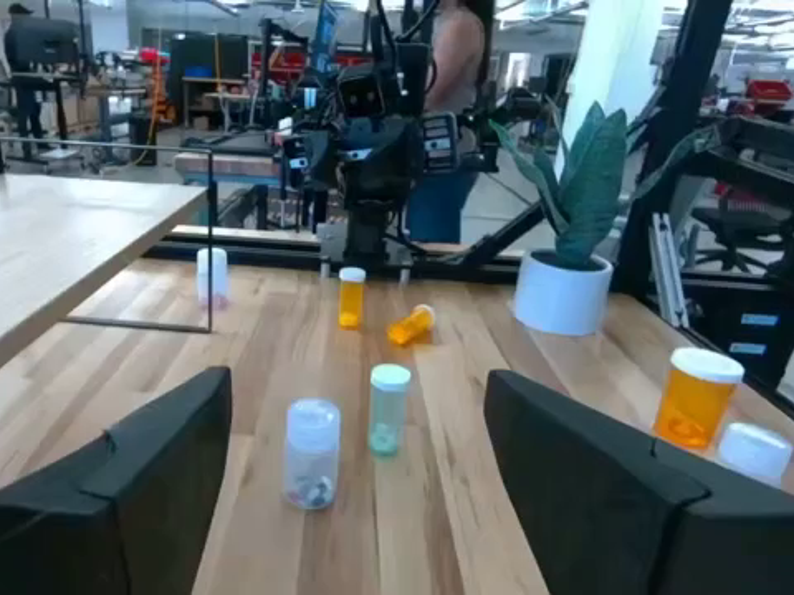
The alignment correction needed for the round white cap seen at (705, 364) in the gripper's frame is 281 millimetres right and 127 millimetres down.
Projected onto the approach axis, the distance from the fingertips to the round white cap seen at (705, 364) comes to 267 millimetres.
